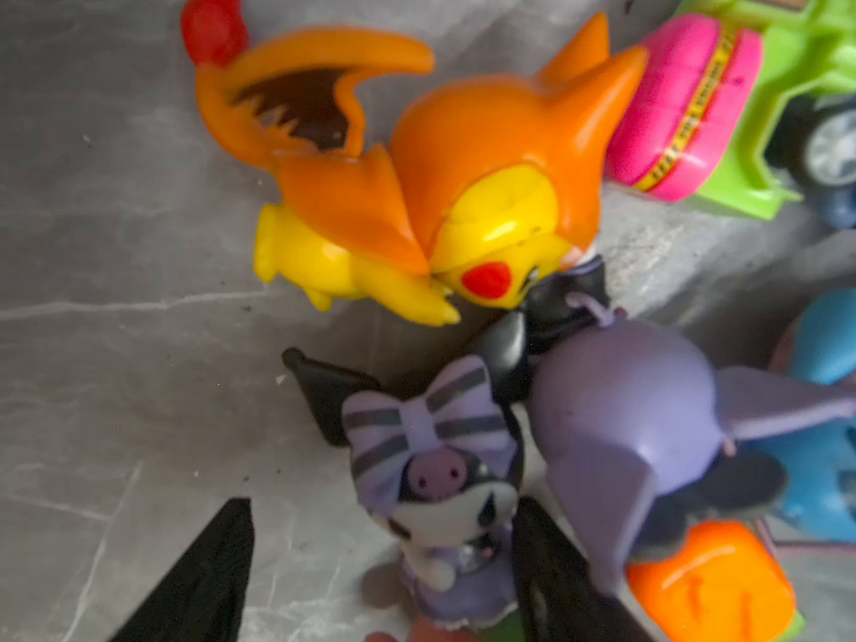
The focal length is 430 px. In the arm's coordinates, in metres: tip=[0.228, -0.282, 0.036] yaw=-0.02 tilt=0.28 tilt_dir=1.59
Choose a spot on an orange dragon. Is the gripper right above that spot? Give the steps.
Orange dragon: at (447, 168)
Going straight down, the gripper lands at: (384, 521)
Error right in the image ≈ 0.011 m
Error up in the image ≈ 0.070 m
Image right, in the arm's axes = (cos(yaw), sin(yaw)) = (cos(-0.02), sin(-0.02)) = (1.000, -0.020)
Image up, in the arm's axes = (-sin(yaw), cos(yaw)) = (0.020, 1.000)
Move = error right × image right + error up × image up = 0.011 × (1.000, -0.020) + 0.070 × (0.020, 1.000) = (0.012, 0.070) m
New position = tip + move = (0.228, -0.282) + (0.012, 0.070) = (0.240, -0.212) m
Length of the move = √(0.012² + 0.070²) = 0.071 m
Lined up (within 0.02 m)? 0.071 ≥ 0.02, so no
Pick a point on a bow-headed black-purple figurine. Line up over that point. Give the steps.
Bow-headed black-purple figurine: at (437, 486)
Going straight down, the gripper lands at: (384, 521)
Error right in the image ≈ 0.011 m
Error up in the image ≈ 0.017 m
Image right, in the arm's axes = (cos(yaw), sin(yaw)) = (cos(-0.02), sin(-0.02)) = (1.000, -0.020)
Image up, in the arm's axes = (-sin(yaw), cos(yaw)) = (0.020, 1.000)
Move = error right × image right + error up × image up = 0.011 × (1.000, -0.020) + 0.017 × (0.020, 1.000) = (0.011, 0.017) m
New position = tip + move = (0.228, -0.282) + (0.011, 0.017) = (0.239, -0.265) m
Length of the move = √(0.011² + 0.017²) = 0.02025 m
Lined up before moving (within 0.02 m)? 0.02025 ≥ 0.02, so no
